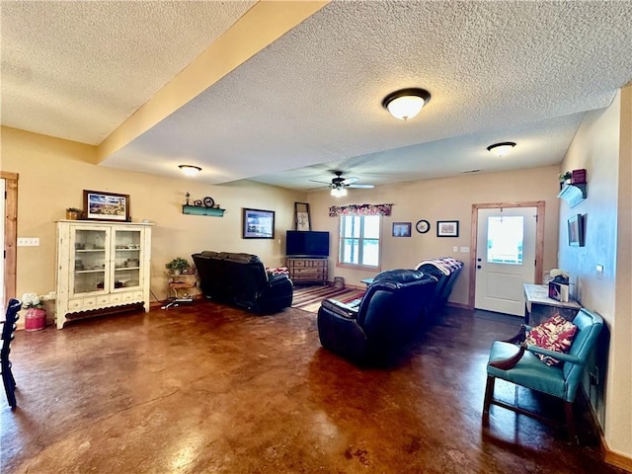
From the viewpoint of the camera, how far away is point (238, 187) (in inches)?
252

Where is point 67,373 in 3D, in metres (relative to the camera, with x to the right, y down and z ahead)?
(-2.37, 1.30, 2.63)

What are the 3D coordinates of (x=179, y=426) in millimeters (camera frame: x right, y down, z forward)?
(-971, 1342, 1957)

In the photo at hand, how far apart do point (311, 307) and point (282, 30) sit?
4.43 meters

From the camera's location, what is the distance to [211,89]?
2.05m

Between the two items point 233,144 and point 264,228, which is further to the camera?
point 264,228

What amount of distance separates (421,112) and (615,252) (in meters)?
1.66

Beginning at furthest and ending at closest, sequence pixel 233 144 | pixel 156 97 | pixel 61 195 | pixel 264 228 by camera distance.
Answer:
1. pixel 264 228
2. pixel 61 195
3. pixel 233 144
4. pixel 156 97

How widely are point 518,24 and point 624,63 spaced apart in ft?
2.79

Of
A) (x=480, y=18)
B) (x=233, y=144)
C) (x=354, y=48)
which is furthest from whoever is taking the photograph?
(x=233, y=144)

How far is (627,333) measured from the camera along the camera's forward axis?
1.74 metres

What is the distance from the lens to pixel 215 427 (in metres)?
1.96

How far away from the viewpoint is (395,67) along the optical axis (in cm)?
174

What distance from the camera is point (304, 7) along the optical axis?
135cm

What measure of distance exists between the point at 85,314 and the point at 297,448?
427cm

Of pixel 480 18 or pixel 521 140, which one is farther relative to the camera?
pixel 521 140

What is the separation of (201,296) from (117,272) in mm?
1678

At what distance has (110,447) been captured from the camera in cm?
175

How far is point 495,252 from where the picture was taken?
16.8ft

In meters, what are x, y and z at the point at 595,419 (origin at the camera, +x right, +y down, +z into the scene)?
(2.06, 1.34, 2.03)

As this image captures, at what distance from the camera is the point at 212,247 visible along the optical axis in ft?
19.9

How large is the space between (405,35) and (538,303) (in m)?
2.89

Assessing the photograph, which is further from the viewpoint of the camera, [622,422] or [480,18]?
[622,422]
